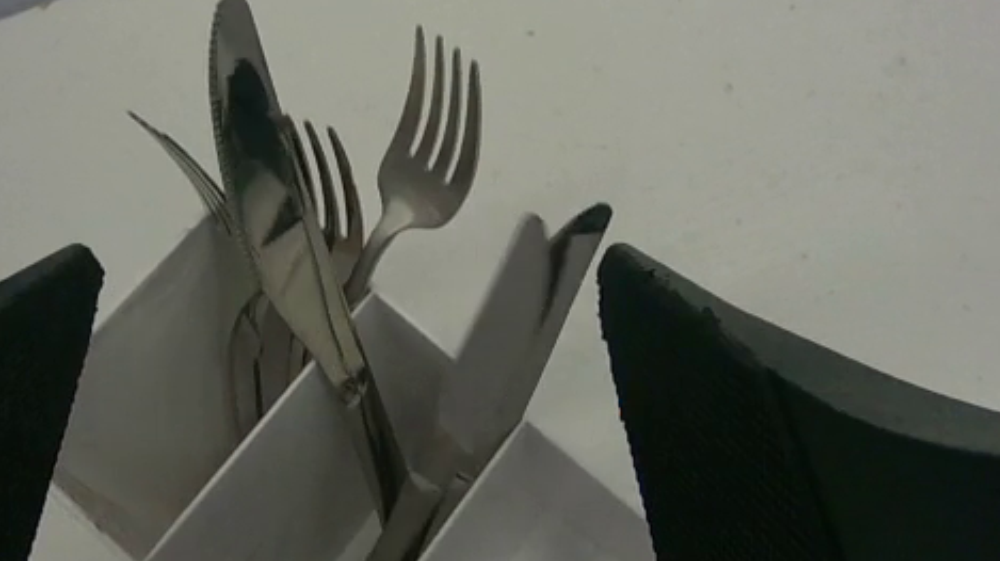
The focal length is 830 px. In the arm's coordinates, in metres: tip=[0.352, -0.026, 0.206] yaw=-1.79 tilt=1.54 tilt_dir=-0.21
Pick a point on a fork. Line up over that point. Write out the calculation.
Fork: pixel (425, 180)
Going straight down, the gripper lands at: (441, 489)
Error right in the picture ~ 0.009 m
Error up in the picture ~ 0.062 m
Picture right, in the arm's axes = (cos(yaw), sin(yaw)) = (cos(-1.79), sin(-1.79)) = (-0.217, -0.976)
Picture up, in the arm's axes = (-sin(yaw), cos(yaw)) = (0.976, -0.217)
Move = error right * picture right + error up * picture up = 0.009 * (-0.217, -0.976) + 0.062 * (0.976, -0.217) = (0.059, -0.022) m
Target = tip + move = (0.352, -0.026) + (0.059, -0.022) = (0.411, -0.048) m
Distance to move = sqrt(0.059**2 + (-0.022)**2) = 0.063 m
Lined up before the move (within 0.02 m)? 0.063 >= 0.02, so no
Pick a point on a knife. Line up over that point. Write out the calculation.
Knife: pixel (282, 244)
Going straight down, the gripper lands at: (441, 489)
Error right in the picture ~ -0.027 m
Error up in the picture ~ 0.042 m
Picture right, in the arm's axes = (cos(yaw), sin(yaw)) = (cos(-1.79), sin(-1.79)) = (-0.217, -0.976)
Picture up, in the arm's axes = (-sin(yaw), cos(yaw)) = (0.976, -0.217)
Move = error right * picture right + error up * picture up = -0.027 * (-0.217, -0.976) + 0.042 * (0.976, -0.217) = (0.047, 0.017) m
Target = tip + move = (0.352, -0.026) + (0.047, 0.017) = (0.399, -0.009) m
Distance to move = sqrt(0.047**2 + 0.017**2) = 0.050 m
Lined up before the move (within 0.02 m)? 0.050 >= 0.02, so no
